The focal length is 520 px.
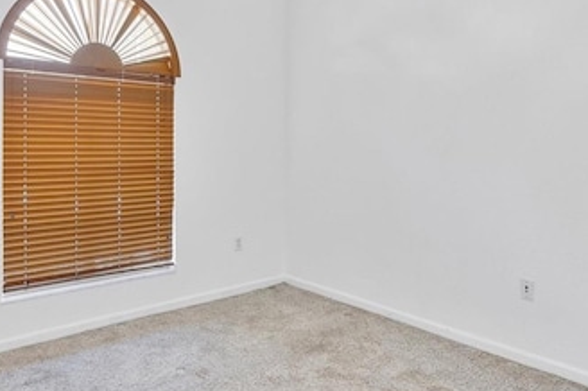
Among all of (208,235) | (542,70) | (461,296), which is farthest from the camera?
(208,235)

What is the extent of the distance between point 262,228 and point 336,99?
1184 mm

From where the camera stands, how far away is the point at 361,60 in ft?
11.8

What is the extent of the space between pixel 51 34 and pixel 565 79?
285 centimetres

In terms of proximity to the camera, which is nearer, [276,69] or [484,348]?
[484,348]

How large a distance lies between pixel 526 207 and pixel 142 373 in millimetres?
2148

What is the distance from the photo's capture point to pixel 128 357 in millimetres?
2885

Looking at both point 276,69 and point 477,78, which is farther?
point 276,69

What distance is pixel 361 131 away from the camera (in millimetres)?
3642

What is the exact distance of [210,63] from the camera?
3.73 m

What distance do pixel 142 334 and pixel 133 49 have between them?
1.82 metres

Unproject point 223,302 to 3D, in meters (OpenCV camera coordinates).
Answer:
(-0.52, 0.75, 3.86)

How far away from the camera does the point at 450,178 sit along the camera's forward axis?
123 inches

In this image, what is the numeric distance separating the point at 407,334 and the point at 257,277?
1.35 m

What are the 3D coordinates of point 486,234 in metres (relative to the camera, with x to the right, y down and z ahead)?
(1.06, 0.20, 2.99)

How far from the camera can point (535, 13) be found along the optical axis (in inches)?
104

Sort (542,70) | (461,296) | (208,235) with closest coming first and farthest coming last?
(542,70) → (461,296) → (208,235)

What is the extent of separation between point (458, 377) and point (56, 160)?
2.51 metres

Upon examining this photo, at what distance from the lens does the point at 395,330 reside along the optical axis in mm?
3332

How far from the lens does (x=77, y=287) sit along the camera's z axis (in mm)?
3214

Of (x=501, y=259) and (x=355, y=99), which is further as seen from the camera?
(x=355, y=99)

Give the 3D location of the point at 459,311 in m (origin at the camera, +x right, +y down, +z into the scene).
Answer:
(0.95, 0.65, 3.16)

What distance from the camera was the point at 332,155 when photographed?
3.88 m
